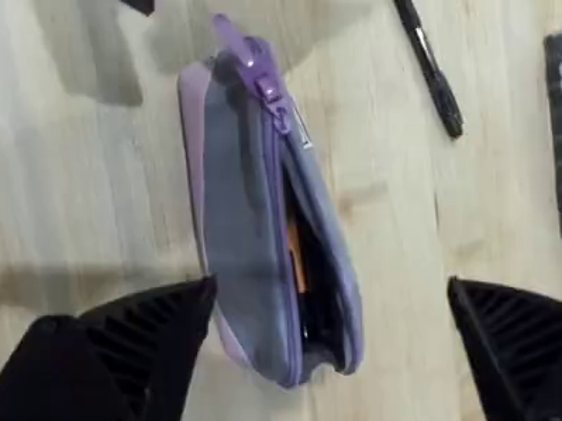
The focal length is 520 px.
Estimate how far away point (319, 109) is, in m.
0.39
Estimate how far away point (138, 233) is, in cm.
34.5
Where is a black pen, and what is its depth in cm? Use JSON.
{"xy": [441, 93], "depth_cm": 42.6}
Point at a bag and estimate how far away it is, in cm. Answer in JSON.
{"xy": [269, 238], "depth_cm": 29.6}
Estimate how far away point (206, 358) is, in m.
0.36
